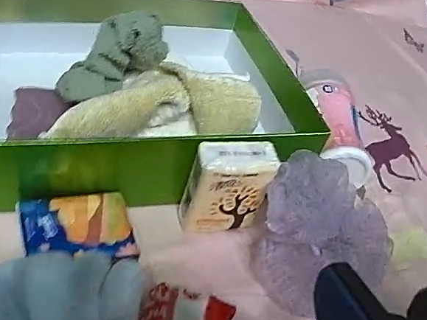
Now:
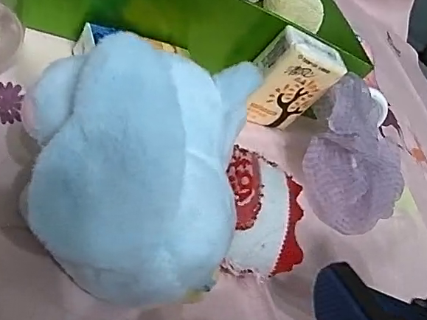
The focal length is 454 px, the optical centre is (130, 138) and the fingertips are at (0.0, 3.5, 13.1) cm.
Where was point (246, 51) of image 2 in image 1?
[184, 167]
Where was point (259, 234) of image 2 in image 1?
out of view
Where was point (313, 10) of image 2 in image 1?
[245, 100]
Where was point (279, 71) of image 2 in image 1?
[205, 191]
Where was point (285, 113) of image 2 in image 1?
[238, 215]
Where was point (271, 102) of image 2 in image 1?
[216, 213]
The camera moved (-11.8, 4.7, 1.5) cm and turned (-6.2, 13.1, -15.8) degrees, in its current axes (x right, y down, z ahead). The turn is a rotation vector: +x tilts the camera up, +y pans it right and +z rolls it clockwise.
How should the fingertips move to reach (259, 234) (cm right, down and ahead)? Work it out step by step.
In image 1: out of view, so can't triangulate
Depth ≈ 20.2 cm
Right of the camera ≈ 6.0 cm
Down from the camera ≈ 4.4 cm
From the fingertips = (right, down, depth) − fingertips = (6.0, 4.4, 20.2) − (0.0, 3.5, 13.1) = (6.0, 0.9, 7.1) cm
Would closing now pinch that exact spot? no
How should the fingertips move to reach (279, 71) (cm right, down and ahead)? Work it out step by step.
In image 1: (205, 191)
Lens distortion: small
Without the rotation = (205, 191) rotated by (6.2, -13.1, 15.8) degrees = (91, 146)
Parallax in x = 91 − 279 = -188 px
Pixels from centre = 91 − 130 = -39 px
Depth = (focal length × move right − pixels from centre × move ahead) / parallax = (454 × (-11.8) − (-39) × 1.5) / (-188) = (-5357.2 − (-58.5)) / (-188) = -5298.7 / (-188) = 28.2 cm
Right of the camera ≈ 9.7 cm
Down from the camera ≈ -4.4 cm
From the fingertips = (right, down, depth) − fingertips = (9.7, -4.4, 28.2) − (0.0, 3.5, 13.1) = (9.7, -7.9, 15.1) cm
Would closing now pinch that exact spot? no
